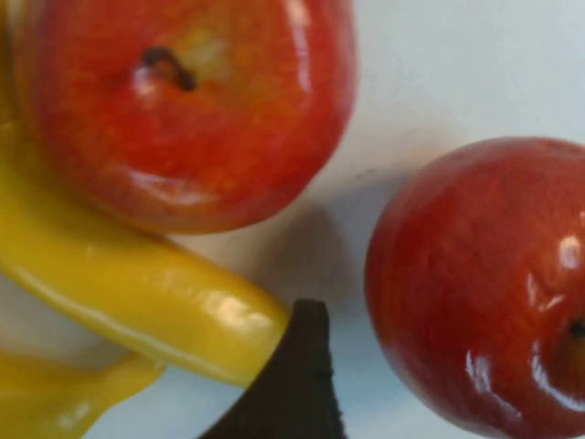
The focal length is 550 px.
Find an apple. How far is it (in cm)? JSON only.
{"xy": [187, 114], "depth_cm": 11.4}
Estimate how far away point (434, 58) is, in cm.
18.0
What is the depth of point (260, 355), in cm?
16.8
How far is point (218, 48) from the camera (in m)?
0.112
